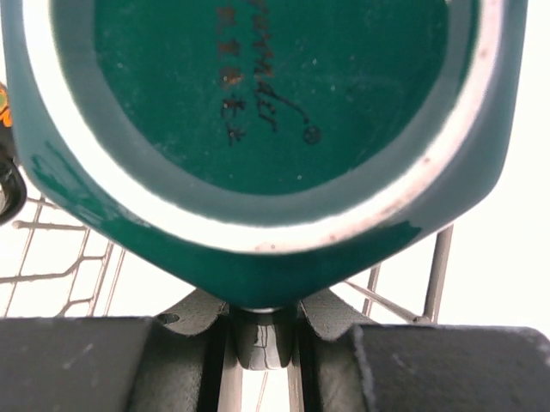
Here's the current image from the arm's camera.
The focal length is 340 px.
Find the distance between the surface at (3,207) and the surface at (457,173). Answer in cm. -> 24.0
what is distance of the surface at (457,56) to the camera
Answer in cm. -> 6.3
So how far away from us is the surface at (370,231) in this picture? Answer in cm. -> 6.5
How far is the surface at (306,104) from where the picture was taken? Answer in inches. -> 2.5
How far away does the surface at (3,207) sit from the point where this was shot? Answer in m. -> 0.200
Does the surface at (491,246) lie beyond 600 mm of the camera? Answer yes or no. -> no
